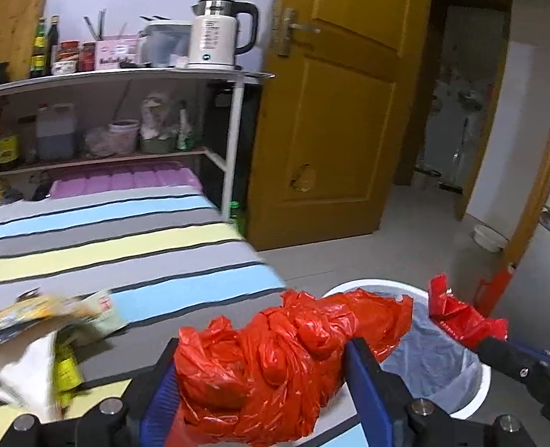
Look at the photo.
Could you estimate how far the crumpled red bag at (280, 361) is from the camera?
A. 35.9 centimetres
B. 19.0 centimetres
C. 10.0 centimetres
C
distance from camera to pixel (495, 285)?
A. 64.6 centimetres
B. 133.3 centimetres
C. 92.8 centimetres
C
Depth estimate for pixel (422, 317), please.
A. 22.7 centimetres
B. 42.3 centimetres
B
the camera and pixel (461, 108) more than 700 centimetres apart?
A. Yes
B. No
B
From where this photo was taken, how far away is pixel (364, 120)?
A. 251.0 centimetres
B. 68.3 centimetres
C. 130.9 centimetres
C
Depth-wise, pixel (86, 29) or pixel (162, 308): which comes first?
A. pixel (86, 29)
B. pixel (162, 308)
B
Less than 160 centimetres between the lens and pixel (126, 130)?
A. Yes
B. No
A
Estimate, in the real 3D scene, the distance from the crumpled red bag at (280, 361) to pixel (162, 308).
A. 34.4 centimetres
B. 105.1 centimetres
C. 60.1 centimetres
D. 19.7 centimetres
D
